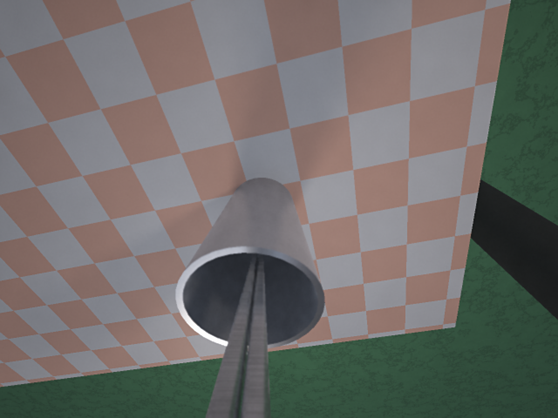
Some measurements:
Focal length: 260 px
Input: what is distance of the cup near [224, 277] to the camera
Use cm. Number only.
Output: 15.5
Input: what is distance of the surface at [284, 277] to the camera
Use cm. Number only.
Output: 15.9
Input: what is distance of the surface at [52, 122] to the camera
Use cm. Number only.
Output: 16.5
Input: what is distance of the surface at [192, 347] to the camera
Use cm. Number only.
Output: 28.3
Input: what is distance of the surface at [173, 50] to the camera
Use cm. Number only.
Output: 14.5
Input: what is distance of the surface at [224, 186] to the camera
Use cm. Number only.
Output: 18.7
